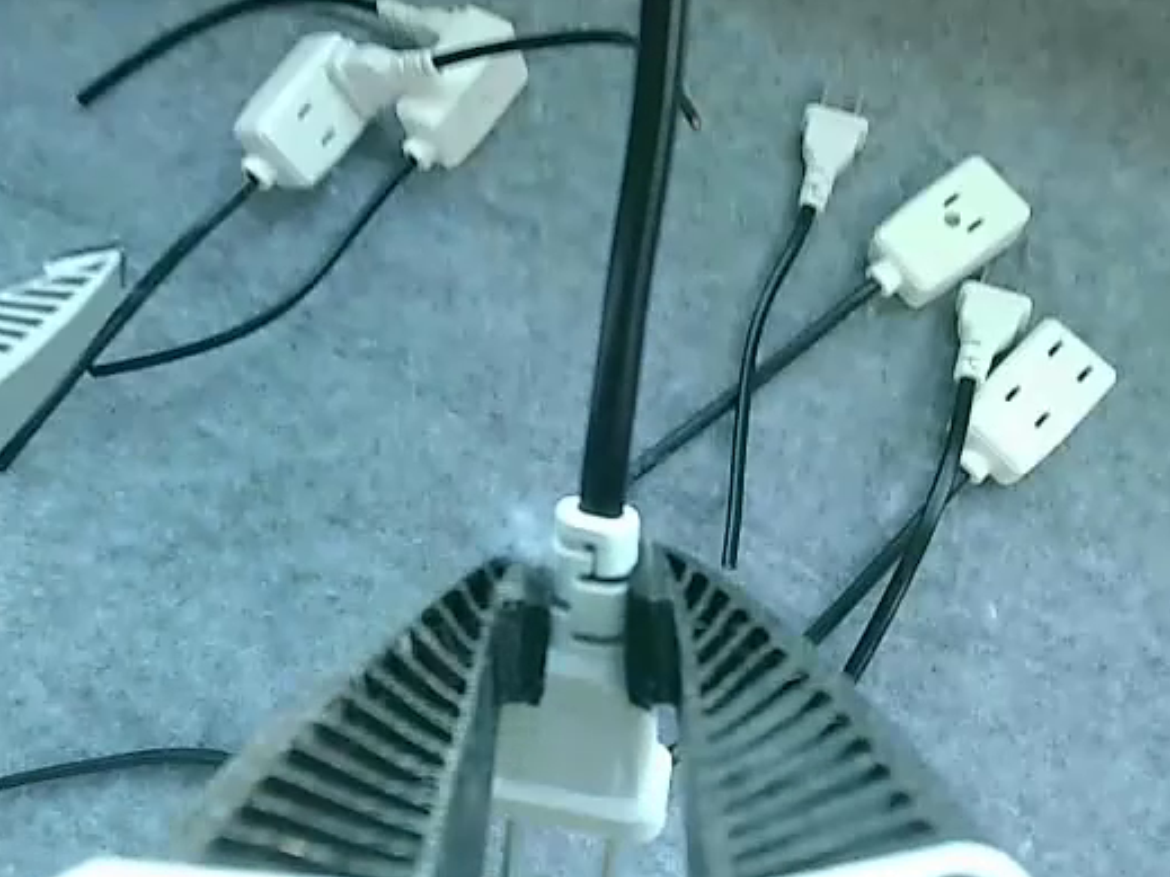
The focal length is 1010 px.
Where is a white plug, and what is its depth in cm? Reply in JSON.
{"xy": [582, 756], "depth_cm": 12.8}
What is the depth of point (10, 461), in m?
0.326
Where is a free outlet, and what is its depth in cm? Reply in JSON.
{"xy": [952, 222], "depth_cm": 33.9}
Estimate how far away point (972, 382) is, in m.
0.319
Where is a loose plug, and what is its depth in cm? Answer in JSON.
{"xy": [830, 143], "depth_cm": 35.7}
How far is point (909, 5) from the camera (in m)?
0.390
